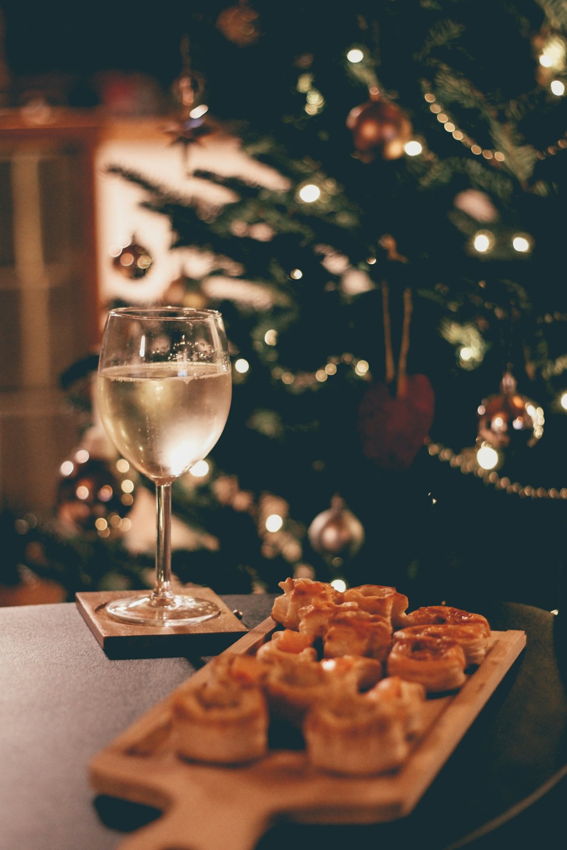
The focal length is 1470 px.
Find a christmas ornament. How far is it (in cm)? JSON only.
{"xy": [402, 409], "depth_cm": 121.5}
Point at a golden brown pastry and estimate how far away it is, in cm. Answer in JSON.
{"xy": [354, 736], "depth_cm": 65.7}
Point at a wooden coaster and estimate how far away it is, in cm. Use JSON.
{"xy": [158, 635], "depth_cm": 83.3}
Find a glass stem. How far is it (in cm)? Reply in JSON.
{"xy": [163, 543], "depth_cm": 88.1}
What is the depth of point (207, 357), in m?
0.881
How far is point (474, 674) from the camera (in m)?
0.770
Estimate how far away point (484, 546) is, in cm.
154.8
